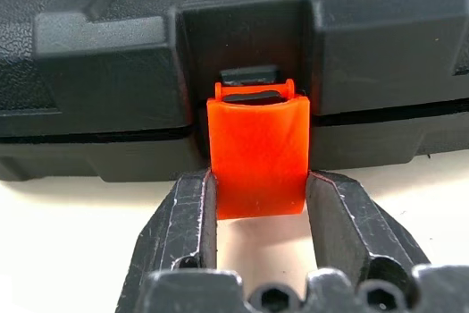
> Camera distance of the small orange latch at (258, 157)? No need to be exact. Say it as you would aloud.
ninety-eight millimetres
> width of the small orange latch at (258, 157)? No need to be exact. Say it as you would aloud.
twenty-eight millimetres
